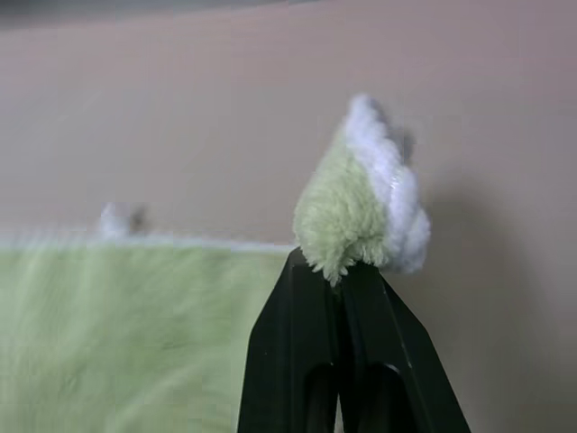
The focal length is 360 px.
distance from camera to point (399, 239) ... 3 in
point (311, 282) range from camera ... 3 in
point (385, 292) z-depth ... 3 in
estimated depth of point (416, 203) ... 3 in
